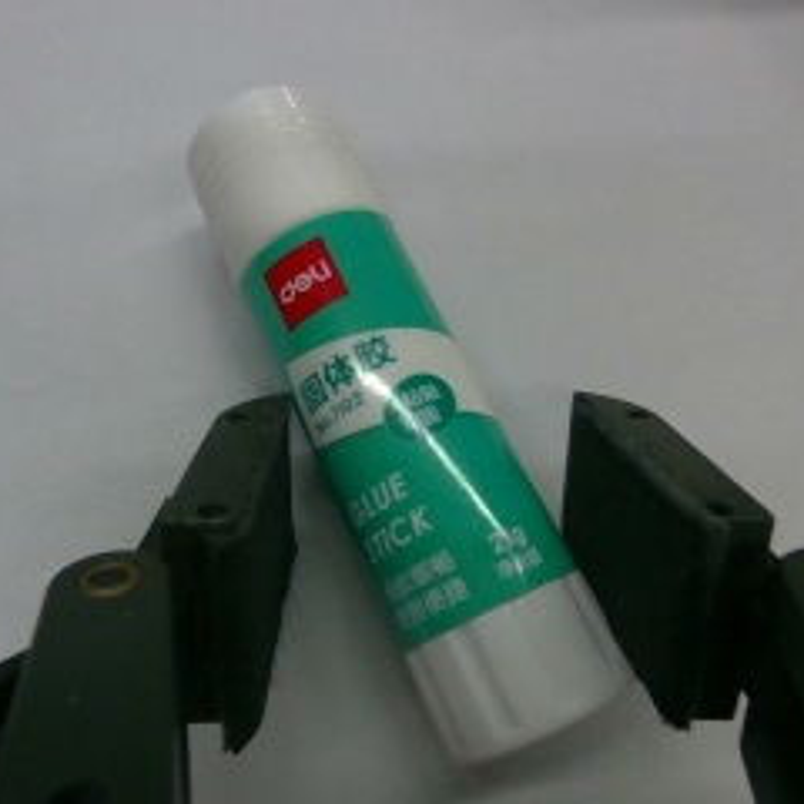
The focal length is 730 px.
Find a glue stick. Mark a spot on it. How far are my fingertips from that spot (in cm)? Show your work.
Where the fingertips would meet: pixel (433, 450), depth ≈ 11.4 cm
Glue stick: pixel (517, 664), depth ≈ 8.2 cm
Forward = object depth - fingertip depth = 8.2 - 11.4 = -3.2 cm
Right of the fingertips ≈ 0.7 cm
Down from the fingertips ≈ 2.2 cm
Total distance = √(forward² + right² + down²) = √((-3.2)² + 0.7² + 2.2²) = 3.9 cm
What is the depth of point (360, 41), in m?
0.153
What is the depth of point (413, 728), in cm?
10.0
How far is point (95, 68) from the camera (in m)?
0.145
